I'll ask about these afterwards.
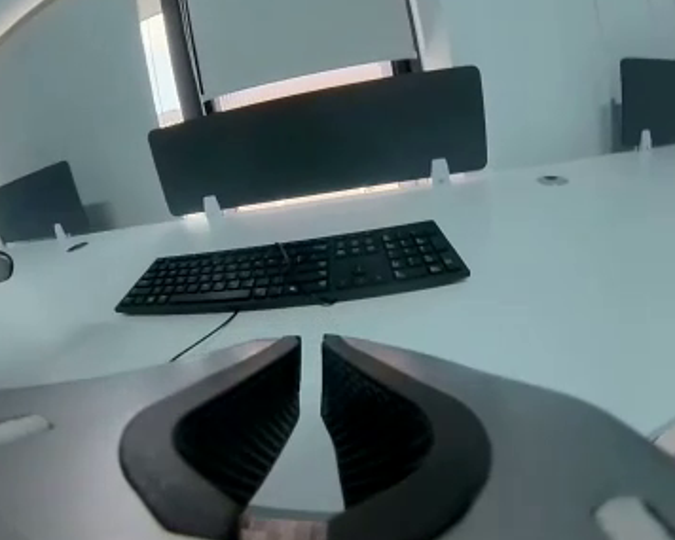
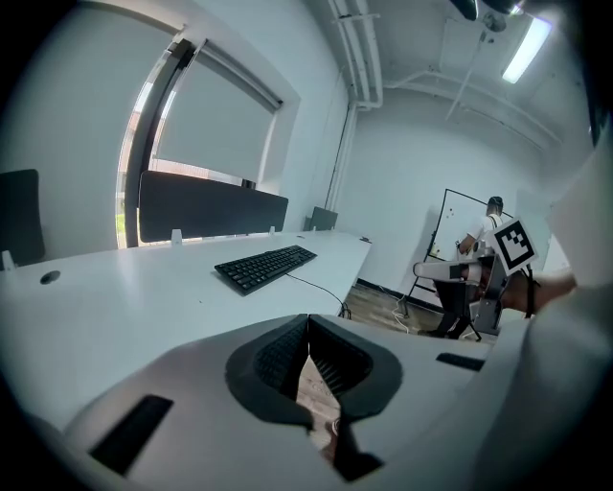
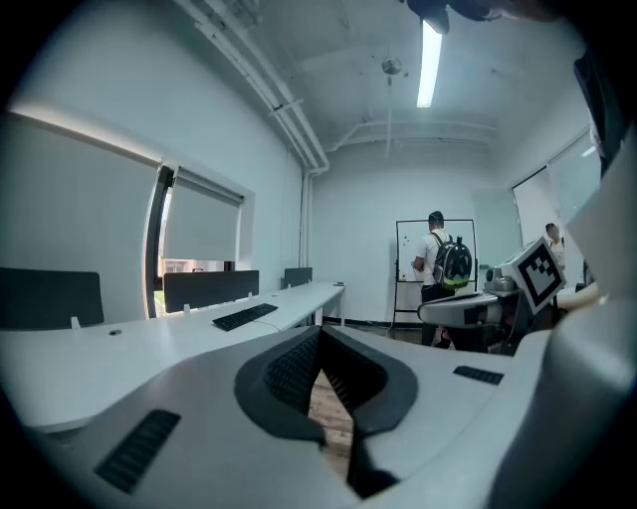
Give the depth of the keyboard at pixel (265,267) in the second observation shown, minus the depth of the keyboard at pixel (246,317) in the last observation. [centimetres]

-32.1 cm

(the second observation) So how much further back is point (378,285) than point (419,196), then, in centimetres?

42.7 cm

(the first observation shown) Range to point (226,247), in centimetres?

49.1 cm

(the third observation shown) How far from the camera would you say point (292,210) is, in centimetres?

209.5 cm

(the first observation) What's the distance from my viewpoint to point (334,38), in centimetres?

65.0 cm

